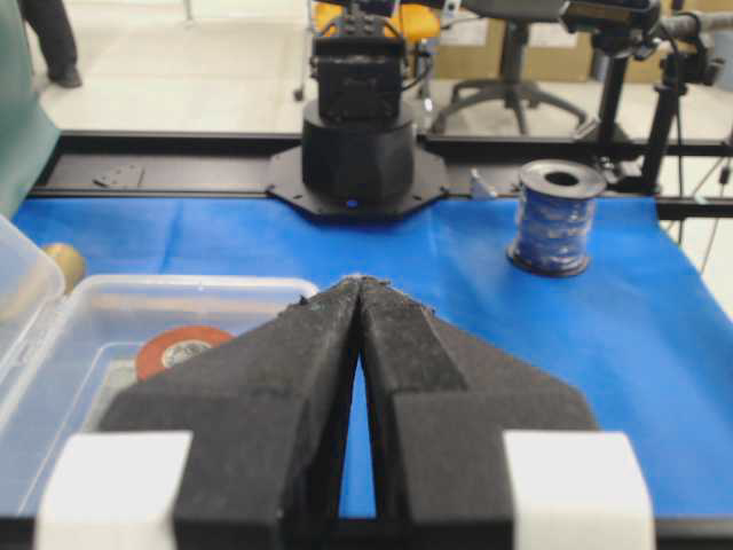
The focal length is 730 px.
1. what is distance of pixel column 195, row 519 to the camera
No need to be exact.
7 cm
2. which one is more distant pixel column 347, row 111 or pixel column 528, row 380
pixel column 347, row 111
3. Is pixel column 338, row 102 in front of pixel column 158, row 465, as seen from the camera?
no
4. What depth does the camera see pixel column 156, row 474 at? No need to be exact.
8 cm
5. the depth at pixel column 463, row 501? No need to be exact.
7 cm
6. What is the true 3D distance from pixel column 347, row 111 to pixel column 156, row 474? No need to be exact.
62 cm
